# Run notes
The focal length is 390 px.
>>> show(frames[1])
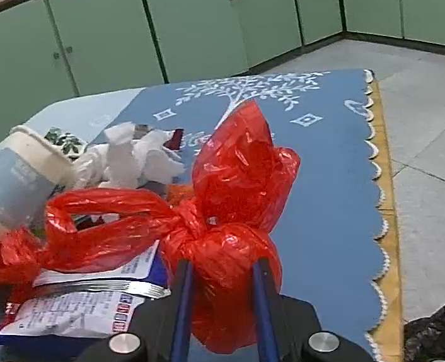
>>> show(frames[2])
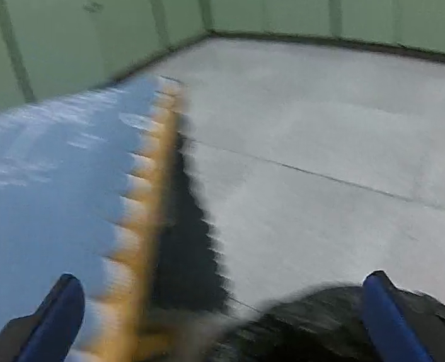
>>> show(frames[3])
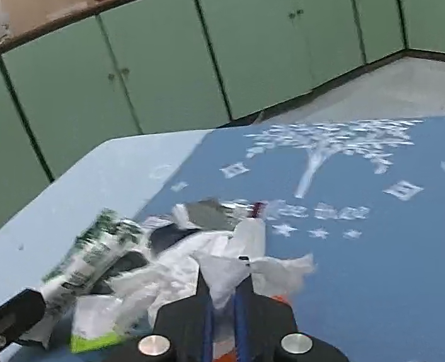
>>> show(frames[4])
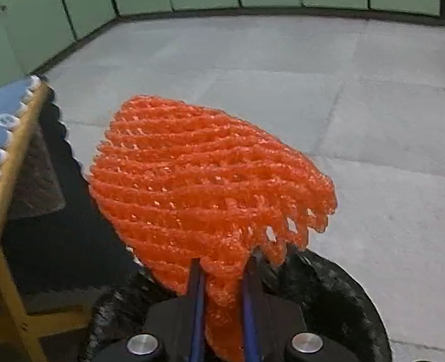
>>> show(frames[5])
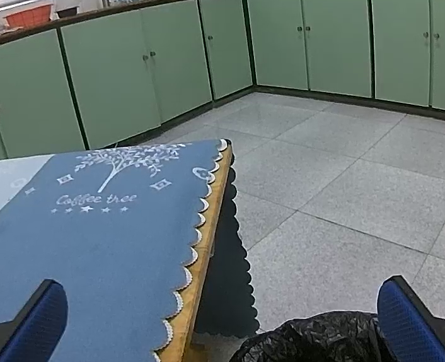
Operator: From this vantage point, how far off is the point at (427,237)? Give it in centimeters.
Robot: 111
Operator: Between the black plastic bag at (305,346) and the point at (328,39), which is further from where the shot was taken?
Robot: point at (328,39)
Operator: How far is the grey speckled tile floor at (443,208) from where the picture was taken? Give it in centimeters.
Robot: 123
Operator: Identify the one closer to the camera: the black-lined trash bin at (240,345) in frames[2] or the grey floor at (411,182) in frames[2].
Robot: black-lined trash bin
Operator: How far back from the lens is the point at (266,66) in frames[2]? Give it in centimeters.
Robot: 195
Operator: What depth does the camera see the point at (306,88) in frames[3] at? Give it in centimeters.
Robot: 199
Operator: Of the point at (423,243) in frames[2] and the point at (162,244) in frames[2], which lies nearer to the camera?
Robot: point at (162,244) in frames[2]
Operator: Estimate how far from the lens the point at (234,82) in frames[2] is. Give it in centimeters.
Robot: 184
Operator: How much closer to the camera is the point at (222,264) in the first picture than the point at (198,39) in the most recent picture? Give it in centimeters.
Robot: 221
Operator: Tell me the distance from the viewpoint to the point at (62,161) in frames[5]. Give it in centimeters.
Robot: 67
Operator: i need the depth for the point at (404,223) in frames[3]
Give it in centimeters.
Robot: 28
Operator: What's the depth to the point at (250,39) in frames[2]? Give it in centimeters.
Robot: 243
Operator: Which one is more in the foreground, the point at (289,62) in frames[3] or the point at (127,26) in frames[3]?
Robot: point at (127,26) in frames[3]
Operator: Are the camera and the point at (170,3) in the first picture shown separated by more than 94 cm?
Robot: yes
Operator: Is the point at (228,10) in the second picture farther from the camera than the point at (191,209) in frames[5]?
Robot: yes
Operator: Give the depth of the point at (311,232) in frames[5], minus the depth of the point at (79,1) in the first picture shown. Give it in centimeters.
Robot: -21
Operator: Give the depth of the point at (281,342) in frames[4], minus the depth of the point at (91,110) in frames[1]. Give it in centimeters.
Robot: -48
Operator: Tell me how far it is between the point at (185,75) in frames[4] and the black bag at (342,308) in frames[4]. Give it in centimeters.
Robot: 138
